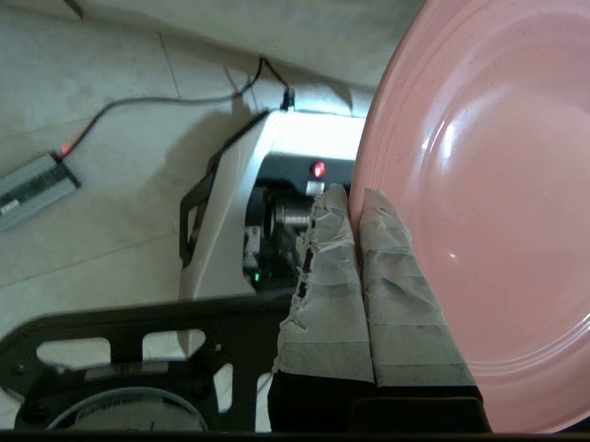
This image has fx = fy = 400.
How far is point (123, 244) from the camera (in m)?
1.02
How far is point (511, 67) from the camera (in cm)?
15.6
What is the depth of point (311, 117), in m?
0.86
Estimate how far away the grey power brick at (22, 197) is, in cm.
86.8
